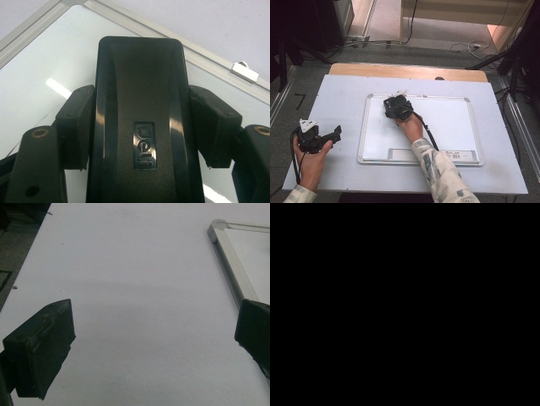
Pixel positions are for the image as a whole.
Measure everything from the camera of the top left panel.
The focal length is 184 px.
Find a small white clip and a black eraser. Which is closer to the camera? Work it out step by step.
Small white clip: pixel (245, 71), depth ≈ 13.3 cm
Black eraser: pixel (142, 84), depth ≈ 8.7 cm
Depths: 8.7 < 13.3
Closer: black eraser
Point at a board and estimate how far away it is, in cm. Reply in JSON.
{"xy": [12, 94], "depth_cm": 12.2}
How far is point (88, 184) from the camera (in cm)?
7.2
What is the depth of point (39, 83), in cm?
12.6
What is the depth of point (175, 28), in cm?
16.4
